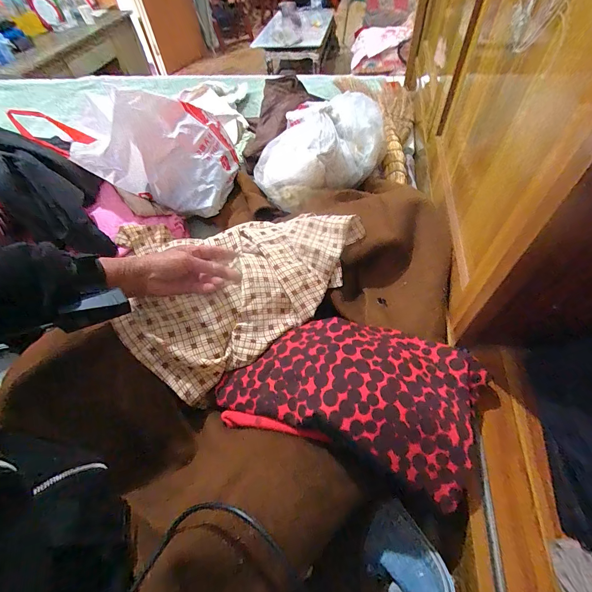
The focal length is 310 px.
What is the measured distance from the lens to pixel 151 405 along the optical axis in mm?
449

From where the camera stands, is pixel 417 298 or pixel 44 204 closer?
pixel 417 298

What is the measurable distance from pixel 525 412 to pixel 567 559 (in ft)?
0.49

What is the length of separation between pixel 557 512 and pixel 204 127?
869 millimetres

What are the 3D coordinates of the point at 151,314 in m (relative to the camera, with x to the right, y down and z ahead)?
(-0.212, 0.027, 0.462)

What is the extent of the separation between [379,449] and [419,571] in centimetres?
17.1

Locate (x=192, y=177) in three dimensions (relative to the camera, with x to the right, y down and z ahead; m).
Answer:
(-0.223, -0.255, 0.675)

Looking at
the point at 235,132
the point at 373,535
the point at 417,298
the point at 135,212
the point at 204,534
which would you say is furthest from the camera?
the point at 235,132

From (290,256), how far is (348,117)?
36.8 centimetres

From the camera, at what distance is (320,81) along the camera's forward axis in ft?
4.15

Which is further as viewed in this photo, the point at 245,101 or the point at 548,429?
the point at 245,101

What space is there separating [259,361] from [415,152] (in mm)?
820

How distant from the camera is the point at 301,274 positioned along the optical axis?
0.53 m

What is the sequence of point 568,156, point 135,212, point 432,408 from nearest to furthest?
point 568,156 → point 432,408 → point 135,212

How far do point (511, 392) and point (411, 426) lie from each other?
0.18m

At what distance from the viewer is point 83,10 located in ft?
5.56

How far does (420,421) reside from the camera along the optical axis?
361 mm

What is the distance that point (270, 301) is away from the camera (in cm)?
49.7

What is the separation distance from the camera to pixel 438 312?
49.2 cm

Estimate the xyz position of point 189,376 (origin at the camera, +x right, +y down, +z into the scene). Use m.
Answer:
(-0.155, 0.117, 0.455)

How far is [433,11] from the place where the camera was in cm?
99.9

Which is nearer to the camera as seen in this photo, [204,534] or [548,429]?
[204,534]

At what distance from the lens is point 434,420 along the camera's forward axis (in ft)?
1.19
